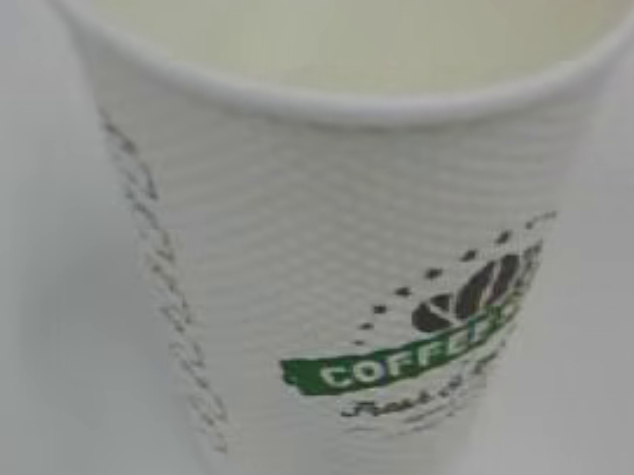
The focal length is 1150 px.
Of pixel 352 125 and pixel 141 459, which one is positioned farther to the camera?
pixel 141 459

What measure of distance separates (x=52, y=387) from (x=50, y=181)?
0.225ft

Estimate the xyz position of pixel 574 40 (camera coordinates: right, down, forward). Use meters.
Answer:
(0.039, -0.030, 0.173)

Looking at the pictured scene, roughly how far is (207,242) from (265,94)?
3.6cm

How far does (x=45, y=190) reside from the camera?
298 millimetres

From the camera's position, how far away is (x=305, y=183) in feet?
0.486

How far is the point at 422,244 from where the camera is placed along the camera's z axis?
0.158m

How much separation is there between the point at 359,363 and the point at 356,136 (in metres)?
0.052

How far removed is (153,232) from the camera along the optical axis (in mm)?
178

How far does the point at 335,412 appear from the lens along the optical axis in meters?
0.193

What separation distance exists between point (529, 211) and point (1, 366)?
0.138m

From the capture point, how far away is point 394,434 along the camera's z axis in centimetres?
20.1

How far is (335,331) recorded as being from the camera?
17.4cm

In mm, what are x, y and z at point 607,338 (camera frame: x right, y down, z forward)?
(68, 24, 265)

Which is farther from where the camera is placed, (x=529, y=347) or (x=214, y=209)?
(x=529, y=347)

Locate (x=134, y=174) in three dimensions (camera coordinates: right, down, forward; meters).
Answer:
(-0.026, -0.009, 0.169)

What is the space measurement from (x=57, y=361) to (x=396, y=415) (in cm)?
9.4

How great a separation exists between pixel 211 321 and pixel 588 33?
0.073 m

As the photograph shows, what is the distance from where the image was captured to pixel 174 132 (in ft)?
0.494

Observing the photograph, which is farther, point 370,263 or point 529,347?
point 529,347

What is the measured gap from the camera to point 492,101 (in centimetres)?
13.8
